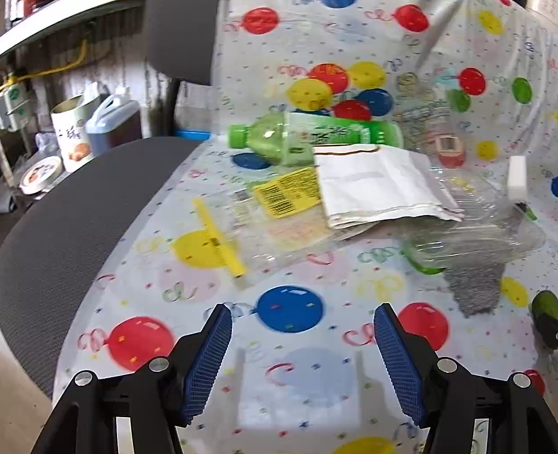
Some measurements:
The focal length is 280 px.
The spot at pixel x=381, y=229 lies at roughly 9 in from the camera.
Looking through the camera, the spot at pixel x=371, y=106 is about 13 in away.
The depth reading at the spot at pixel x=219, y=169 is 12 in.
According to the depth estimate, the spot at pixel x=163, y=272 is 8 in from the camera.
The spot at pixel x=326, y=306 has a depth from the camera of 7 in.
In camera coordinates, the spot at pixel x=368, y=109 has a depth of 13 in.
